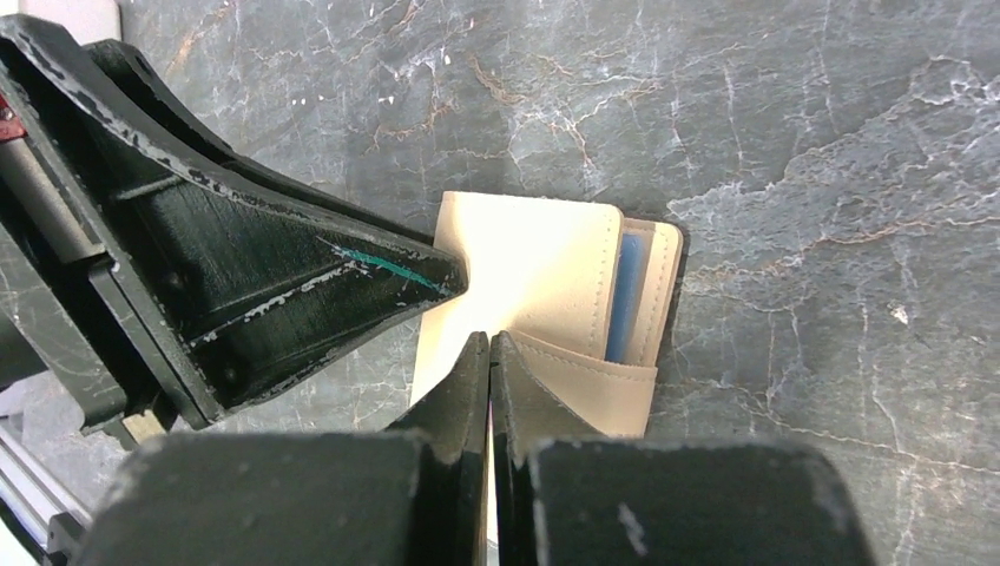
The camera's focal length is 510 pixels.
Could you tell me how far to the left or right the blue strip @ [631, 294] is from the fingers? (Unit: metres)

right by 0.039 m

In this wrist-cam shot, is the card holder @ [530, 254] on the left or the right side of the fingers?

right

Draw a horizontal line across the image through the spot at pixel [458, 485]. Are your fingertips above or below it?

above

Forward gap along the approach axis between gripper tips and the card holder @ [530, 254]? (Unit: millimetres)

about 22 mm

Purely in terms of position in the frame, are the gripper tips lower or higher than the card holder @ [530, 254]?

lower

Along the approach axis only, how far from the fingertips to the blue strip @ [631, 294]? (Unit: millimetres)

about 8 mm

